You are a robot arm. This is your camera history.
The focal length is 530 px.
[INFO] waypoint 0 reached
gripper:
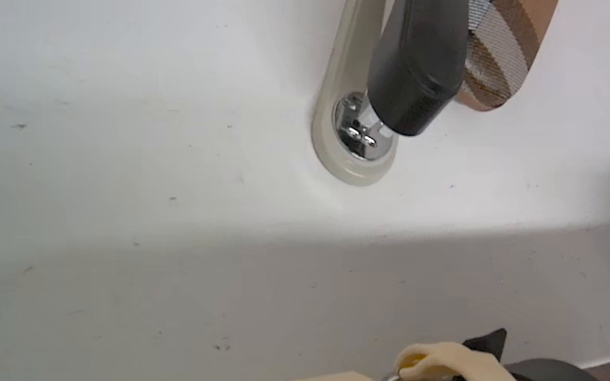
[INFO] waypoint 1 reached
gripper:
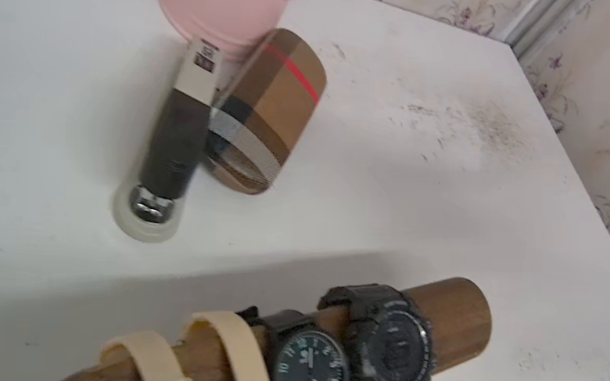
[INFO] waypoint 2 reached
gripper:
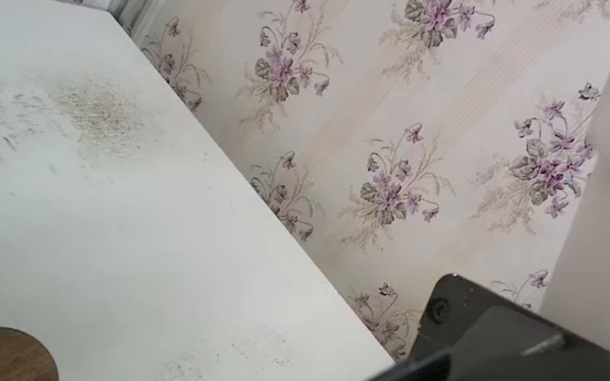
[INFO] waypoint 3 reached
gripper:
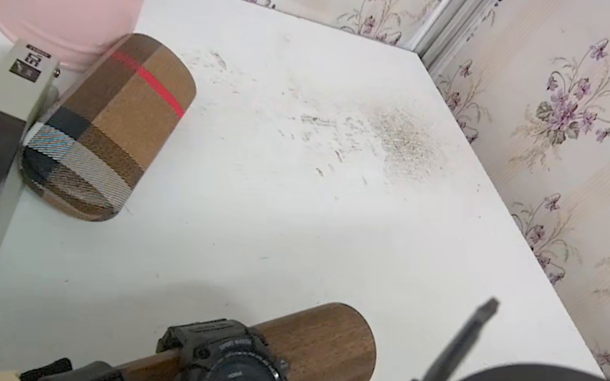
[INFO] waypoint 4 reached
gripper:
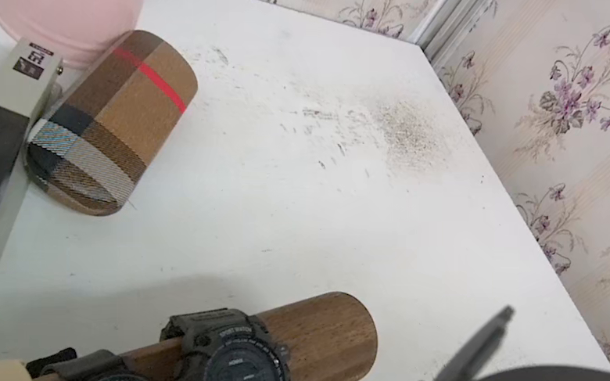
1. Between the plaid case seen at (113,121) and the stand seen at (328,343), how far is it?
About 19.3 centimetres apart.
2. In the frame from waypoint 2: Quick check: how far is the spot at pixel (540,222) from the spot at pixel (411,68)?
Straight line: 23.8 centimetres.
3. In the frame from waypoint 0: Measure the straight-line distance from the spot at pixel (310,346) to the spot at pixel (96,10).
Close to 13.4 centimetres.
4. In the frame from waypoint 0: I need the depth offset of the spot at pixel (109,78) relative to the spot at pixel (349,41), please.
-3.8 centimetres, approximately.
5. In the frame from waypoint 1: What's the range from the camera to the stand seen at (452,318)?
Approximately 30.1 centimetres.
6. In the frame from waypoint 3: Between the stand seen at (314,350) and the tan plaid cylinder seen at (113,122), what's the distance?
Looks like 19.1 centimetres.
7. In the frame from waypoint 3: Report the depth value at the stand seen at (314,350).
26.6 centimetres from the camera.
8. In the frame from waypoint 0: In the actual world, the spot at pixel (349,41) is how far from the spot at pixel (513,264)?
Around 12.4 centimetres.
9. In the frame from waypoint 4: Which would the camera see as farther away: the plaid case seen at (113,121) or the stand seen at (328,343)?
The plaid case is deeper.
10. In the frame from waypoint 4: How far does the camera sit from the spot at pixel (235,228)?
Estimated at 40.7 centimetres.
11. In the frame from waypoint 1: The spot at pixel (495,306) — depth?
About 45.6 centimetres from the camera.
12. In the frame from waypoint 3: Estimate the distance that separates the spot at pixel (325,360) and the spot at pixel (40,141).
They're about 19.8 centimetres apart.
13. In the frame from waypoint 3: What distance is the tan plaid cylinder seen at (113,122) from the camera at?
The camera is 36.1 centimetres from the tan plaid cylinder seen at (113,122).
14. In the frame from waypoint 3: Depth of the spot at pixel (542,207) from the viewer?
70.5 centimetres or so.
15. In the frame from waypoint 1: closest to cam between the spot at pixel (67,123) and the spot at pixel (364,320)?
The closer one is the spot at pixel (364,320).
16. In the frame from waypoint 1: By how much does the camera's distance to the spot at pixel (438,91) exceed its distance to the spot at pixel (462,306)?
It's 30.3 centimetres farther away.
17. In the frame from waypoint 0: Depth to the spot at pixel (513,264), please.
The depth is 24.7 centimetres.
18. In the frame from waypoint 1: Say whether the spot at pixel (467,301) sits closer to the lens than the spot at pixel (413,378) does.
nope
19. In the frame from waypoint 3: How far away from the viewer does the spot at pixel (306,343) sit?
Approximately 26.6 centimetres.
